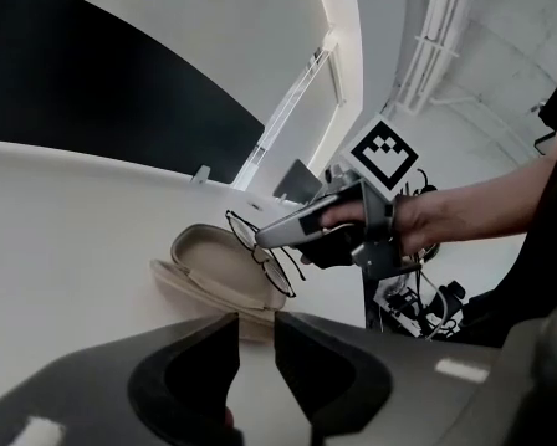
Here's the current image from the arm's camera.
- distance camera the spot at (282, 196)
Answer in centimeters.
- 106.7 centimeters
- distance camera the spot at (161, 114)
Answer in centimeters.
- 30.5 centimeters
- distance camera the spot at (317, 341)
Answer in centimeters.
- 6.7 centimeters
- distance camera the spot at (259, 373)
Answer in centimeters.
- 16.5 centimeters
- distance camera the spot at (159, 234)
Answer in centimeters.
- 24.3 centimeters
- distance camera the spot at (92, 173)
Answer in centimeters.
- 23.1 centimeters
